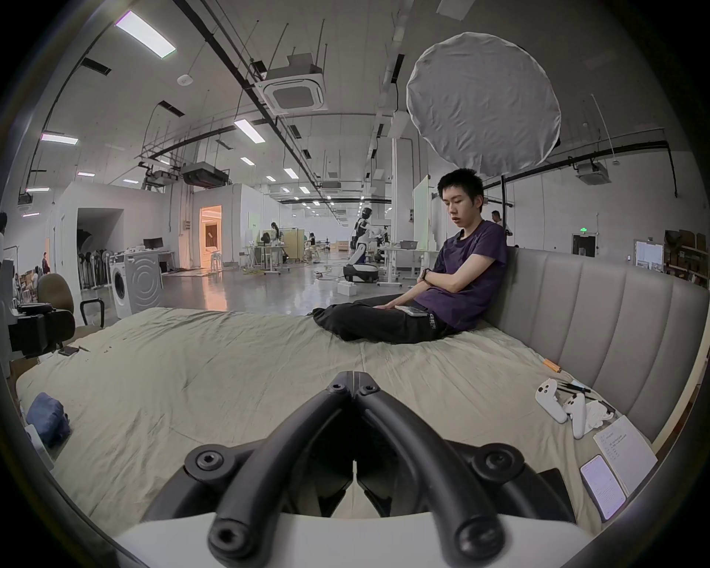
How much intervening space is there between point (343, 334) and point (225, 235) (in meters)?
6.819

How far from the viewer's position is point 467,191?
758mm

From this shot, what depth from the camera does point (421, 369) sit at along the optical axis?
1.822 ft

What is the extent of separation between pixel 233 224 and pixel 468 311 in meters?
6.968

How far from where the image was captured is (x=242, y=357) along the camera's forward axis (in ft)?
1.922

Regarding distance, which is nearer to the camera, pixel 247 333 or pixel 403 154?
pixel 247 333

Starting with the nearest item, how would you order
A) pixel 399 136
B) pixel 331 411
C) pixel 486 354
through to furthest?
1. pixel 331 411
2. pixel 486 354
3. pixel 399 136

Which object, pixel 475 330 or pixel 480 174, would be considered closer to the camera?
pixel 475 330

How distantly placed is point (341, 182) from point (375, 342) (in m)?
6.648

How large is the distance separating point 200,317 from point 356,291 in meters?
2.737

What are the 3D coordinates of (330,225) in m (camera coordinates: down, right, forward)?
(-1.832, -0.785, 6.369)

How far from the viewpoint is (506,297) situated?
73.1cm

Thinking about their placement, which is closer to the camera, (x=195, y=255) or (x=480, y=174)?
(x=480, y=174)

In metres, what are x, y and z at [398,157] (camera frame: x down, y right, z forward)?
(-3.379, 1.165, 4.880)

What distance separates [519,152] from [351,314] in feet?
3.895

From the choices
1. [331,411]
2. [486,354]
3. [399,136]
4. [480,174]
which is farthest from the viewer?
[399,136]

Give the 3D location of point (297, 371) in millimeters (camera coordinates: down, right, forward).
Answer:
(245, -161, 545)

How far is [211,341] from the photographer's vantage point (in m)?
0.661

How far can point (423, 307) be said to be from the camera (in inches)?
32.79

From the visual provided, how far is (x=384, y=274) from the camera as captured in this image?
15.662 ft

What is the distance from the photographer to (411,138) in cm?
479.6

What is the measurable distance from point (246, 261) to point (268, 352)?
6.332 m

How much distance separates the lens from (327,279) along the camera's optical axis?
4733 millimetres
